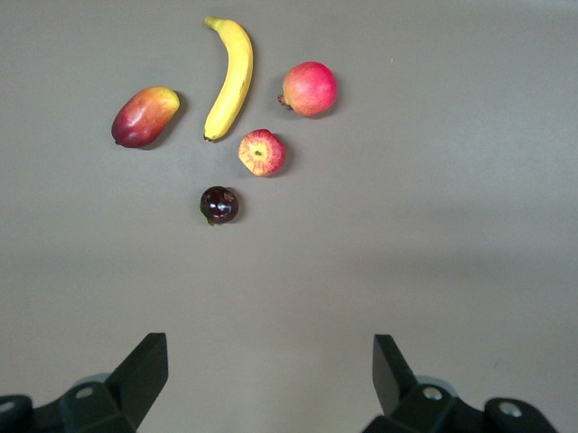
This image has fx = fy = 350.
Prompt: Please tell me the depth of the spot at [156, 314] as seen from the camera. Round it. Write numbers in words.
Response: Sixty-three centimetres

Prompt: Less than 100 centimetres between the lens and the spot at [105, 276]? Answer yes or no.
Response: Yes

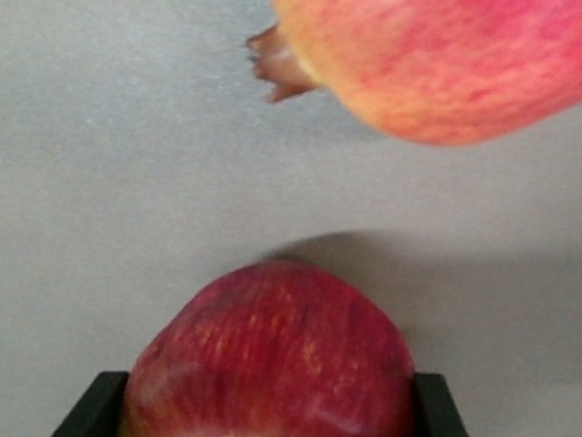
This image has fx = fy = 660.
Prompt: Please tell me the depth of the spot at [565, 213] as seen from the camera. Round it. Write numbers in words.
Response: Sixteen centimetres

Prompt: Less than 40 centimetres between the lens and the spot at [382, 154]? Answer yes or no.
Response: Yes

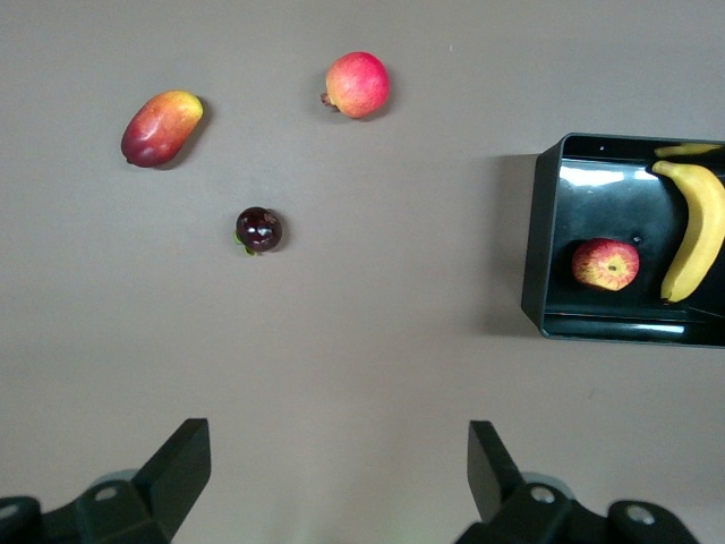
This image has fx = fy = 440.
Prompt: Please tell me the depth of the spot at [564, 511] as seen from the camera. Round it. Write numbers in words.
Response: Ten centimetres

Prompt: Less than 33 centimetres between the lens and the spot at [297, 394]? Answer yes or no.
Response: No

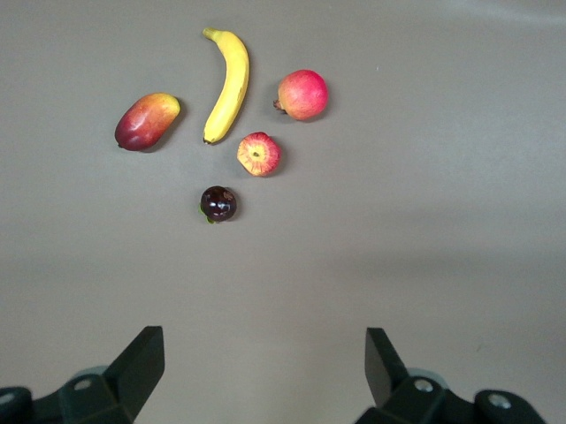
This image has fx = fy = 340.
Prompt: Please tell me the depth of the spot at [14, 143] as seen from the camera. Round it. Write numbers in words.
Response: Sixty-two centimetres

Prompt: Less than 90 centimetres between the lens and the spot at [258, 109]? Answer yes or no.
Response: Yes

